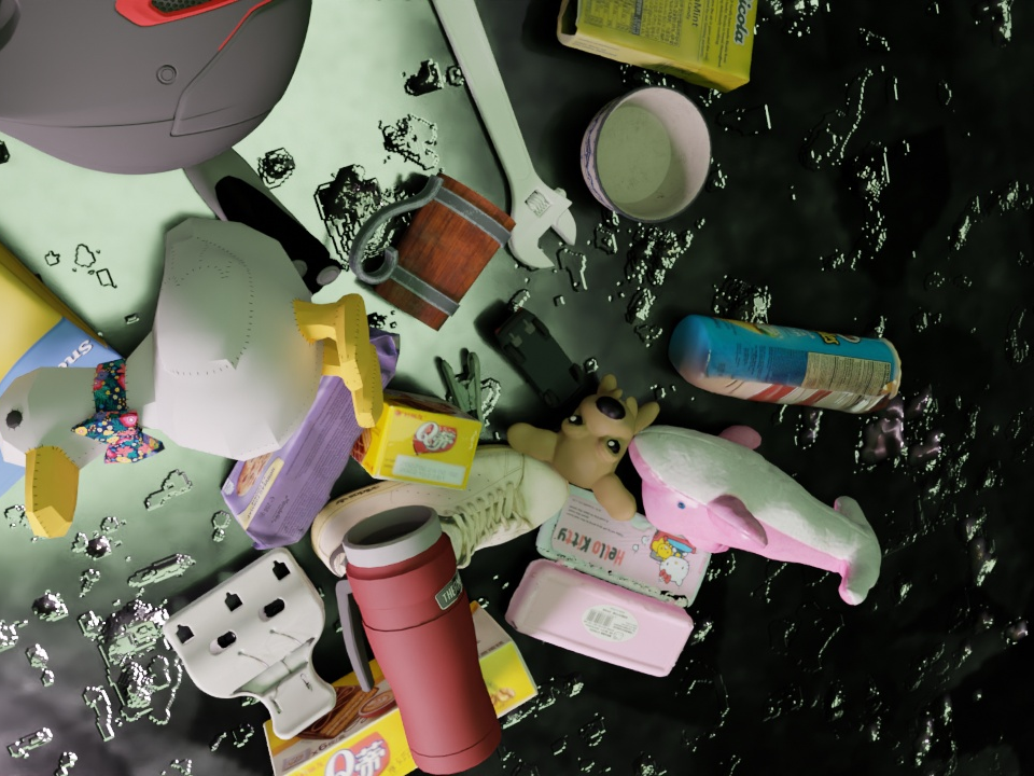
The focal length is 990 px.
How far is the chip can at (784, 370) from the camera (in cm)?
97.2
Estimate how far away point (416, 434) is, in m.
0.807
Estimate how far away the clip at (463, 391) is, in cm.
89.4
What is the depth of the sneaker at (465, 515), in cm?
87.0
